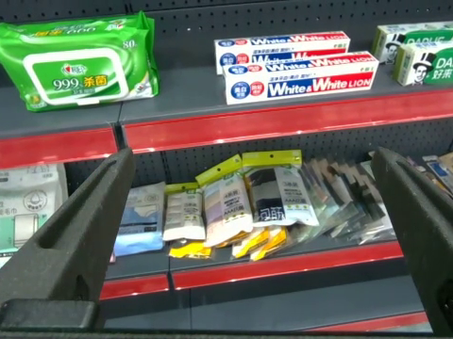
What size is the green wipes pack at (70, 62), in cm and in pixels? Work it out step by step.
Real size ~ 18.3 cm
Endpoints: (5, 68), (152, 56)
Size in the image = sqrt((152 - 5)**2 + (68 - 56)**2) = 147 px
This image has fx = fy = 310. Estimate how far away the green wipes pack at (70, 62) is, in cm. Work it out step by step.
Depth = focal length * real size / size in the image = 310 * 18.3 / 147 = 38.6 cm
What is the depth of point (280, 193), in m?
0.714
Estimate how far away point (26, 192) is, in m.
0.721
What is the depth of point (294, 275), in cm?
103.3
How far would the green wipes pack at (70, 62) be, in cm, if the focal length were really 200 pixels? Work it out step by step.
Depth = focal length * real size / size in the image = 200 * 18.3 / 147 = 24.9 cm
